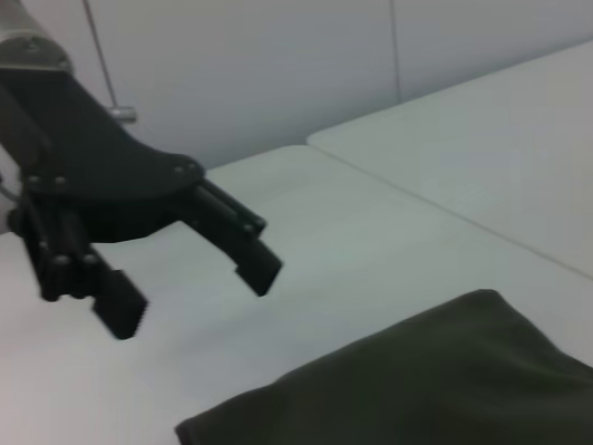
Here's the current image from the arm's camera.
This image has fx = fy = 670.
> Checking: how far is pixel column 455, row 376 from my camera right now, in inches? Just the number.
16.7
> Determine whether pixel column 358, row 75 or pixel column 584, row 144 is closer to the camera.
pixel column 584, row 144
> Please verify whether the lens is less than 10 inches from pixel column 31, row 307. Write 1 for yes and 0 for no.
0
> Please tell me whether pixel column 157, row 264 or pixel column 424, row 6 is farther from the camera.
pixel column 424, row 6
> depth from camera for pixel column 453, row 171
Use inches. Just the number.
28.1
